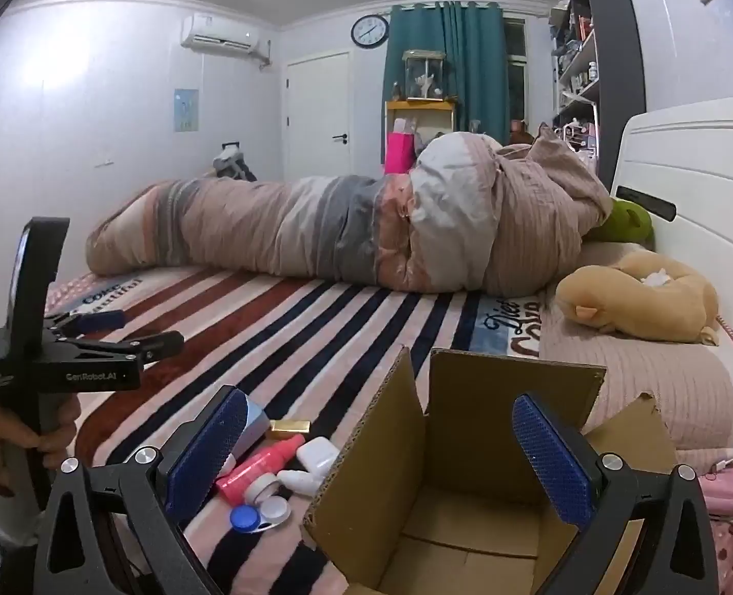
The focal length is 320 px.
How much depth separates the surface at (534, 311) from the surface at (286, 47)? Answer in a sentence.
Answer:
The surface at (286, 47) sits deeper in the scene than the surface at (534, 311), by 213.2 cm.
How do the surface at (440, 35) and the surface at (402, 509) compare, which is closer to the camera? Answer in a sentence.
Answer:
In this photo, of the surface at (440, 35) and the surface at (402, 509), the one closer to the camera is the surface at (402, 509).
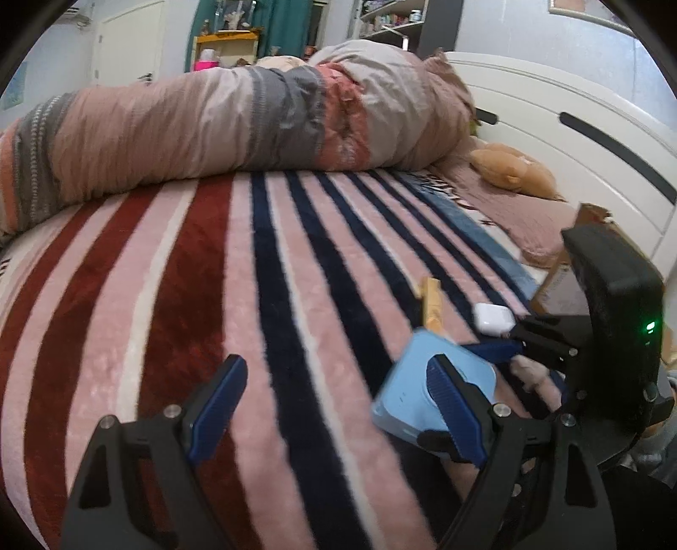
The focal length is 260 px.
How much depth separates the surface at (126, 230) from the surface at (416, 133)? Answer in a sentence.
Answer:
The surface at (416, 133) sits deeper in the scene than the surface at (126, 230), by 23.1 cm.
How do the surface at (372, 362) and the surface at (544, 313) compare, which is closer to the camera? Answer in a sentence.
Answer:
In this photo, of the surface at (372, 362) and the surface at (544, 313), the one closer to the camera is the surface at (372, 362).
